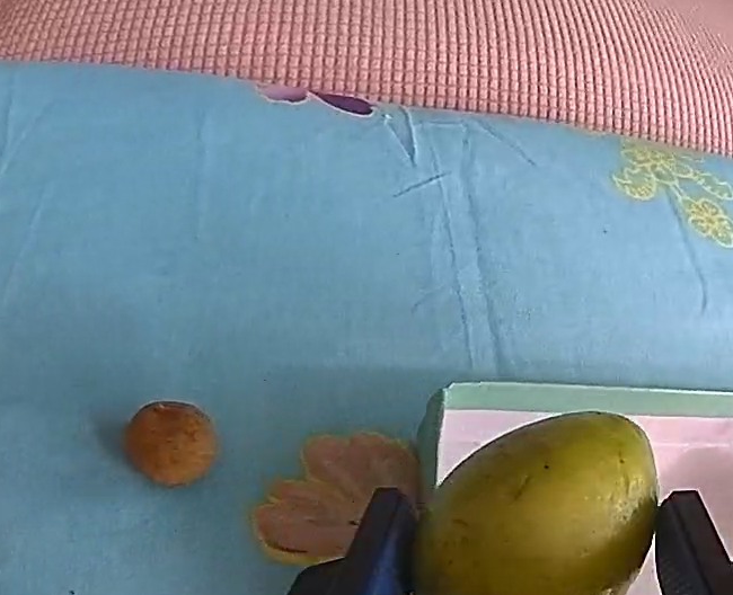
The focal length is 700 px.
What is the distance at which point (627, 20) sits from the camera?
441 millimetres

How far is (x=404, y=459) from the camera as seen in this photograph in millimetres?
215

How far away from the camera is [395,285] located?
257mm

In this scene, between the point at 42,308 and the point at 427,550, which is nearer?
the point at 427,550

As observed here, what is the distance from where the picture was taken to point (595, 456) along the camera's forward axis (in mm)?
104

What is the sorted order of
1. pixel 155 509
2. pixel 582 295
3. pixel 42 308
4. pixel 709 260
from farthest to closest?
pixel 709 260, pixel 582 295, pixel 42 308, pixel 155 509

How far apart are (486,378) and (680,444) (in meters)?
0.075

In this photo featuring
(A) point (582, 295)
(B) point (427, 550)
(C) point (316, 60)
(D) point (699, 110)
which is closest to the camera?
(B) point (427, 550)

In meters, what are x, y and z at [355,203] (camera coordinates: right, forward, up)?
(-0.005, 0.279, 0.038)

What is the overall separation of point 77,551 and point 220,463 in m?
0.052

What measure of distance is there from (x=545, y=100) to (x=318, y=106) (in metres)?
0.150

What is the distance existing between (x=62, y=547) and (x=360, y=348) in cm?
11.9

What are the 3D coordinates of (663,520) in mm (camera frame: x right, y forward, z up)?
(47, 100, -36)

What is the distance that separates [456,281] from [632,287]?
0.263ft

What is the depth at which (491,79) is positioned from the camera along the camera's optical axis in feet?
1.270

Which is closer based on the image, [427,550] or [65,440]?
[427,550]

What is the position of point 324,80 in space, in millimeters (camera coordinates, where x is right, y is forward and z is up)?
(-26, 365, 117)

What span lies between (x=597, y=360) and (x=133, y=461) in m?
0.169

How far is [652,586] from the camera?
19.2cm

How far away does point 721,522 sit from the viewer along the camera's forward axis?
211mm

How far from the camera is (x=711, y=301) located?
0.285 m

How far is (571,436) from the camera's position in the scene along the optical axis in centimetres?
10.8
